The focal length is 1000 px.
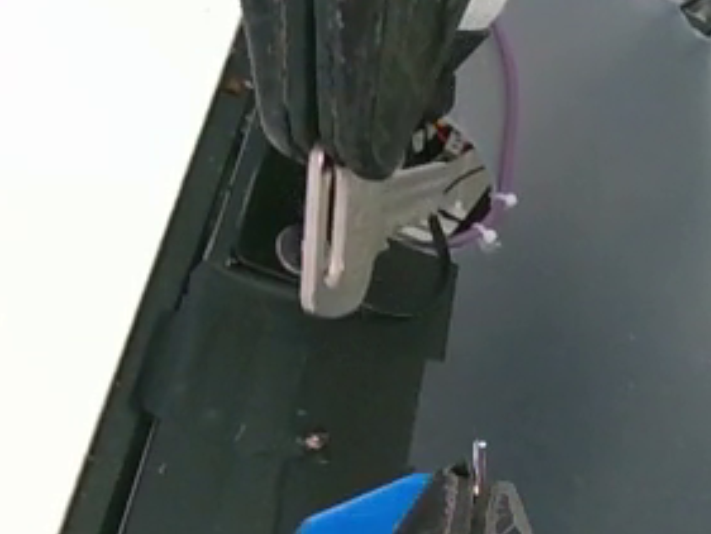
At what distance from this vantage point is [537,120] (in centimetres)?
66.0

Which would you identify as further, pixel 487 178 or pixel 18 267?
pixel 487 178

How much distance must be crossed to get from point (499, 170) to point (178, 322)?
0.759 feet

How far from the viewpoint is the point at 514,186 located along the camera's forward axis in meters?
0.63

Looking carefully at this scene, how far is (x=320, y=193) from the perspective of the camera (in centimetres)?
12.2

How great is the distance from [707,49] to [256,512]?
512mm

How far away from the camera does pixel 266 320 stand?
0.53m

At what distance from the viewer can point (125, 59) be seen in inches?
22.45

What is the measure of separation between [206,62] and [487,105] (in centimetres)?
17.8

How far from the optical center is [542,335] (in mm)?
586

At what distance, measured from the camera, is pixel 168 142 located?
556mm

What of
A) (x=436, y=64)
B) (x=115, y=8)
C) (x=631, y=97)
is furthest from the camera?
(x=631, y=97)

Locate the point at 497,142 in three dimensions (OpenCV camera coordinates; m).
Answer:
(0.091, -0.078, 0.640)

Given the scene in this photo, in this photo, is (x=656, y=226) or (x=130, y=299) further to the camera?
(x=656, y=226)

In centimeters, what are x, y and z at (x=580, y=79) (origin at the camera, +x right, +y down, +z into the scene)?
(15.6, -12.9, 69.3)

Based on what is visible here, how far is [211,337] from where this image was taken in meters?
0.51

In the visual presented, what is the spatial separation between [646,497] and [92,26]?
0.40m
